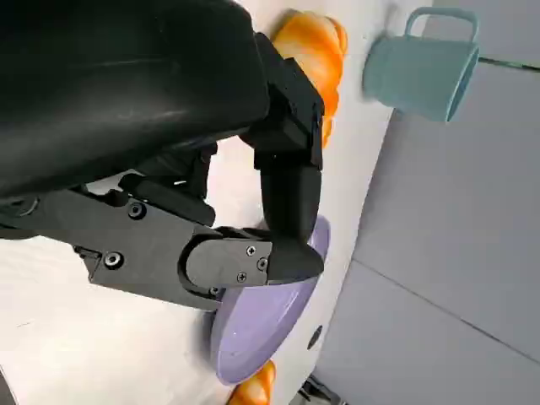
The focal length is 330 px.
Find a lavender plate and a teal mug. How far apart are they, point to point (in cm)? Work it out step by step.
Lavender plate: pixel (256, 316), depth ≈ 35.7 cm
Teal mug: pixel (417, 75), depth ≈ 28.6 cm
Gap in the image plane ≈ 27.4 cm
Depth gap = 35.7 - 28.6 = 7.1 cm
Distance = √(gap in the image plane² + depth gap²) = √(27.4² + 7.1²) = 28.3 cm
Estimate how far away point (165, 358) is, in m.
0.261
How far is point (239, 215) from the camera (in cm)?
25.9
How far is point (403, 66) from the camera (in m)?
0.293
